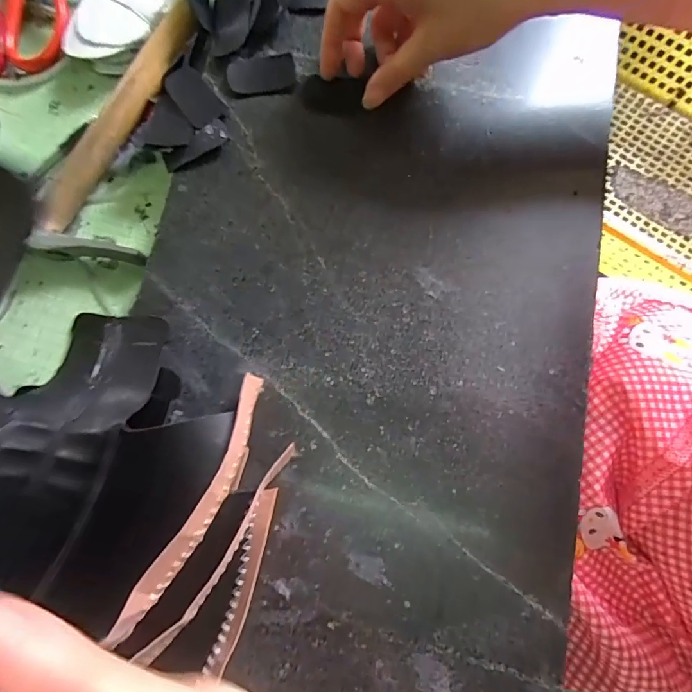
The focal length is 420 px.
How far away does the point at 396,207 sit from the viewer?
0.939 ft

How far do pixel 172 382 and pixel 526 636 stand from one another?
0.824 ft

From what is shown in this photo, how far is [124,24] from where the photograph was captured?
320mm

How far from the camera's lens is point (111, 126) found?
12.25 inches

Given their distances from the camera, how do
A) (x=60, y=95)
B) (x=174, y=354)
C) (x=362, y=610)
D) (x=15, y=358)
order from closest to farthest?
(x=362, y=610) → (x=174, y=354) → (x=15, y=358) → (x=60, y=95)

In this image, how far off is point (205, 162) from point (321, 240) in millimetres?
101

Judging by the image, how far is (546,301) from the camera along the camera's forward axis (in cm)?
27.1

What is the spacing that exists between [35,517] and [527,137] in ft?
1.272

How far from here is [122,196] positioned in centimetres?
32.2

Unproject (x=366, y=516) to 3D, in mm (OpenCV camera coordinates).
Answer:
(12, 102, 249)

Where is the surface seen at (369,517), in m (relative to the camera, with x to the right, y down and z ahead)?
(0.014, 0.102, 0.249)

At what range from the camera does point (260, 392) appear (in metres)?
0.261

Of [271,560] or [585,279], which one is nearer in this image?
[271,560]

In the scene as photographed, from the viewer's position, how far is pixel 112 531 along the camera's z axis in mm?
221

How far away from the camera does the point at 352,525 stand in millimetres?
248

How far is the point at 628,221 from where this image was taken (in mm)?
588

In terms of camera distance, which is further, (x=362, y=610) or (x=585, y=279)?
(x=585, y=279)

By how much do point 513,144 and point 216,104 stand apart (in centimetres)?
21.6

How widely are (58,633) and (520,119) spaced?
0.361 meters

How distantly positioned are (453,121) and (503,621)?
12.73 inches

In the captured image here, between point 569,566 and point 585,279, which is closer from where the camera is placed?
point 569,566

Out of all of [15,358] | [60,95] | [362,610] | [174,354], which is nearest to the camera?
[362,610]

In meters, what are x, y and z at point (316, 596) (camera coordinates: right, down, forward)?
(-0.017, 0.144, 0.240)
